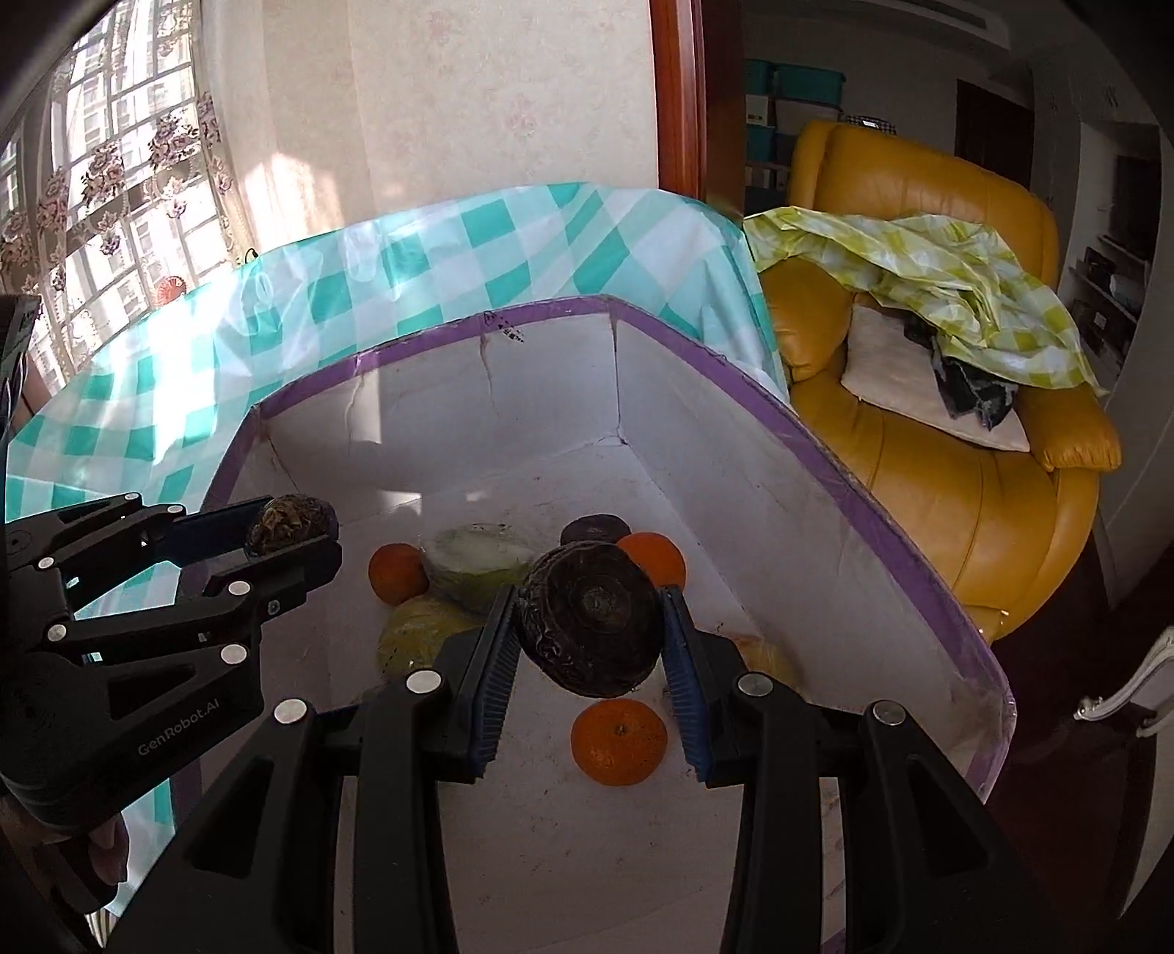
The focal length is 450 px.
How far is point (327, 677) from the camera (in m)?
0.214
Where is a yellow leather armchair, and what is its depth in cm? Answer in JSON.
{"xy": [927, 481], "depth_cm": 59.7}
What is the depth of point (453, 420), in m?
0.293
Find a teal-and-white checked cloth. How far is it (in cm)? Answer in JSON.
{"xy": [246, 343], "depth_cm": 45.9}
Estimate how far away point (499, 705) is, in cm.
8.5
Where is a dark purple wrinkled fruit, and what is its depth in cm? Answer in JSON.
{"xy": [588, 607], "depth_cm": 10.5}
